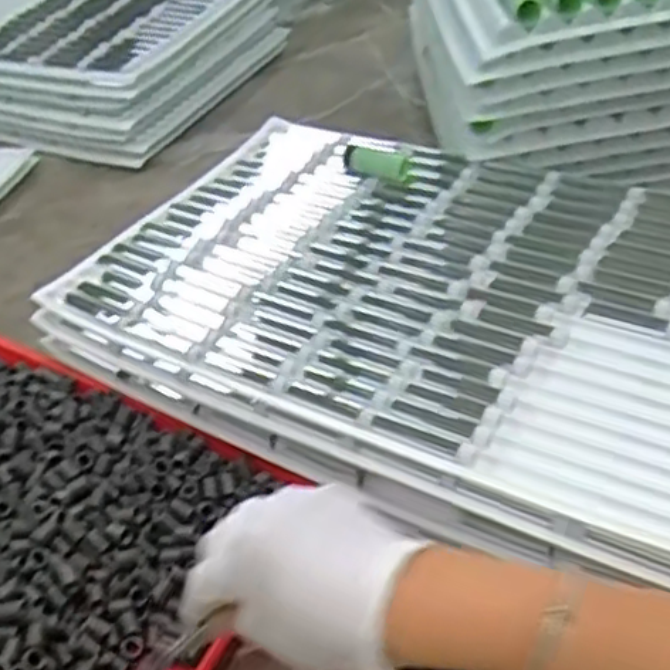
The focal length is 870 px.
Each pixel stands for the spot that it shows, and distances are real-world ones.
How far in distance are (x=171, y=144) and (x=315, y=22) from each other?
36.7 cm

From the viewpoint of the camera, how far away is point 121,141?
0.990m

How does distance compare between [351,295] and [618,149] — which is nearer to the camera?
[351,295]

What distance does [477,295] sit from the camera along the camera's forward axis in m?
0.607

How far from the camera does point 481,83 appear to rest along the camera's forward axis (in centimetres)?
69.2

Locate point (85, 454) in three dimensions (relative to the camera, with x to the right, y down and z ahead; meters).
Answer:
(-0.166, 0.080, 0.572)

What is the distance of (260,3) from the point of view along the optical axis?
3.774 ft

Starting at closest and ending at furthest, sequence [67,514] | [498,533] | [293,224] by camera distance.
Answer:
[498,533]
[67,514]
[293,224]

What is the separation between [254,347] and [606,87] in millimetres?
351

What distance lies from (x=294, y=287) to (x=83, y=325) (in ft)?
0.509

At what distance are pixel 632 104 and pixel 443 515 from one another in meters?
0.389

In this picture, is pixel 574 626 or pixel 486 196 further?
pixel 486 196

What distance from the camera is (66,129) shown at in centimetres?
103.1

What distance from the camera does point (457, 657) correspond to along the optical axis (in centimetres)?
36.3

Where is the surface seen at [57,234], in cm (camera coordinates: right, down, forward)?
(-29.6, -10.6, 92.6)

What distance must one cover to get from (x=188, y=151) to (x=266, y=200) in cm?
29.8

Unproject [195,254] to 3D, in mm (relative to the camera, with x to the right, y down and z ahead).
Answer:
(-108, -61, 673)

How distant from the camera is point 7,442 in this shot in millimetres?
588

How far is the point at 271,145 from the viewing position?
803 mm

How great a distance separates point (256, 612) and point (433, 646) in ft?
0.269

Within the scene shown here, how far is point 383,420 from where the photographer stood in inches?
20.26

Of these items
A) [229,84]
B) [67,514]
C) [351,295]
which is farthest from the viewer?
[229,84]

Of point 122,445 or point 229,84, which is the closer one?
point 122,445
